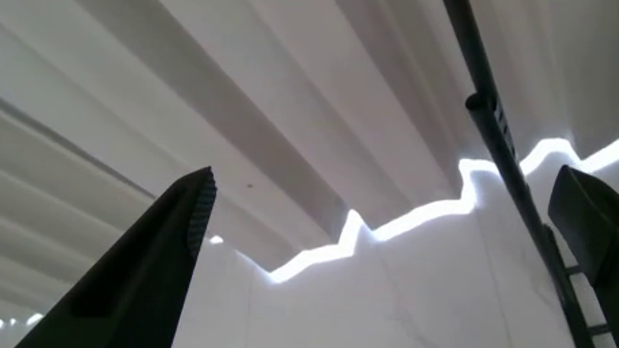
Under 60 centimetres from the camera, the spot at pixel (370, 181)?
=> No
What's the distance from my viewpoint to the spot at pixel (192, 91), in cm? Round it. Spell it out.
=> One hundred centimetres
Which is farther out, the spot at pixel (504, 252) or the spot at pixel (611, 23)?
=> The spot at pixel (504, 252)
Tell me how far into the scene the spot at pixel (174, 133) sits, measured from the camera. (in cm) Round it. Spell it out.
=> One hundred eight centimetres
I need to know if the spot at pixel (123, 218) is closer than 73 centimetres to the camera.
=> No
